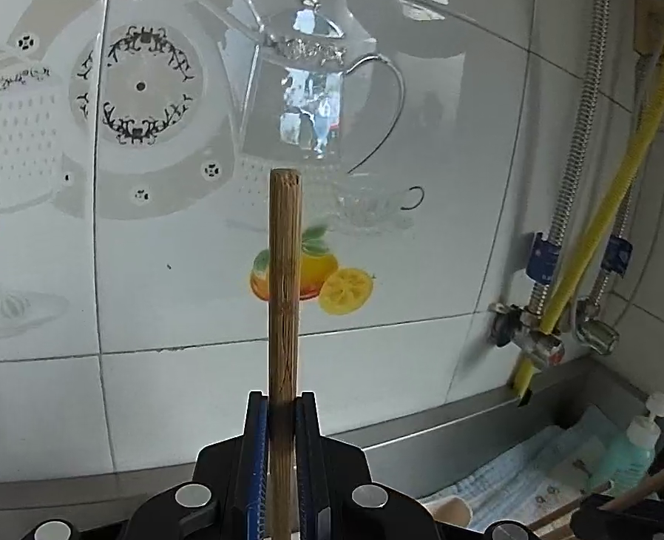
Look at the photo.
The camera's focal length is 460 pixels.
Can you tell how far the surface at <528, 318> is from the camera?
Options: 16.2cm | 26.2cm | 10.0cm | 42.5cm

42.5cm

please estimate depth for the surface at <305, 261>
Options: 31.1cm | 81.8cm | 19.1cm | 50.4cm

31.1cm

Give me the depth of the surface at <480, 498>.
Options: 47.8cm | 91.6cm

47.8cm

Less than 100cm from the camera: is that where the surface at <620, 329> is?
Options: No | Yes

Yes

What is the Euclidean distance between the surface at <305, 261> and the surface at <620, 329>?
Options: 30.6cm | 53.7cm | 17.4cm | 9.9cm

53.7cm

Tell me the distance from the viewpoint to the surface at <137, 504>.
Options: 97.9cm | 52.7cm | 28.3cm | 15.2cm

28.3cm

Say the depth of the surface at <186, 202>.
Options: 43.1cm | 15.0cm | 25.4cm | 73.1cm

25.4cm

